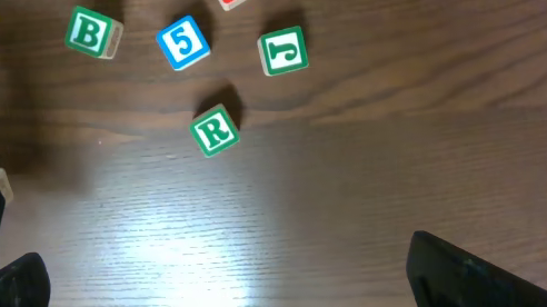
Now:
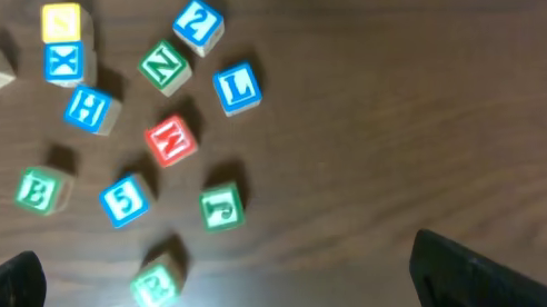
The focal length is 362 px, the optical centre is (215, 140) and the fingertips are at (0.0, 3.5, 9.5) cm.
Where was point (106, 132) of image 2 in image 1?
out of view
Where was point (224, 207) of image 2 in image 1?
[288, 48]
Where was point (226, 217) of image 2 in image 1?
[290, 59]
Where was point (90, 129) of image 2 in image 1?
out of view
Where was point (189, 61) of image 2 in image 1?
out of view
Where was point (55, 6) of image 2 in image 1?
out of view
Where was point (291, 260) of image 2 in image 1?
[345, 112]
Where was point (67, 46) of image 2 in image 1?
out of view
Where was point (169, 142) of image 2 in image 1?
out of view
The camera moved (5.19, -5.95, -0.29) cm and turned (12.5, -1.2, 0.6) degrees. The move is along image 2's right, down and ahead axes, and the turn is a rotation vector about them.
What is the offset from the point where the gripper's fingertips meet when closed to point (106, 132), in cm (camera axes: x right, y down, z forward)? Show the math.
Match in image 1: out of view, so can't triangulate
Depth ≈ 30.2 cm
Right of the camera = (x - centre x) × depth / focal length = (106 - 215) × 30.2 / 362 = -9.1 cm
Down from the camera = (y - centre y) × depth / focal length = (132 - 140) × 30.2 / 362 = -0.7 cm
From the fingertips = (right, down, depth) - fingertips = (-9.1, -0.7, 30.2) - (0.0, 3.5, 9.5) = (-9.1, -4.2, 20.7) cm
Is that point where the fingertips would close? no
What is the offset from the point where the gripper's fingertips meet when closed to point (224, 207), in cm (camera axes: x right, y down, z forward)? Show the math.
Match in image 1: (288, 48)
Lens distortion: small
With the camera's turn undone = (288, 48) rotated by (-12.5, 1.2, -0.6) degrees = (293, 128)
Shift in y = 128 - 207 = -79 px
Pixels from centre = 128 - 140 = -12 px
Depth = (focal length × move down - pixels from centre × move ahead) / shift = (362 × (-5.95) - (-12) × (-0.29)) / (-79) = (-2153.9 - 3.48) / (-79) = -2157.38 / (-79) = 27.3 cm
Right of the camera = (x - centre x) × depth / focal length = (224 - 215) × 27.3 / 362 = 0.7 cm
Down from the camera = (y - centre y) × depth / focal length = (207 - 140) × 27.3 / 362 = 5.1 cm
From the fingertips = (right, down, depth) - fingertips = (0.7, 5.1, 27.3) - (0.0, 3.5, 9.5) = (0.7, 1.6, 17.8) cm
Is that point where the fingertips would close? no
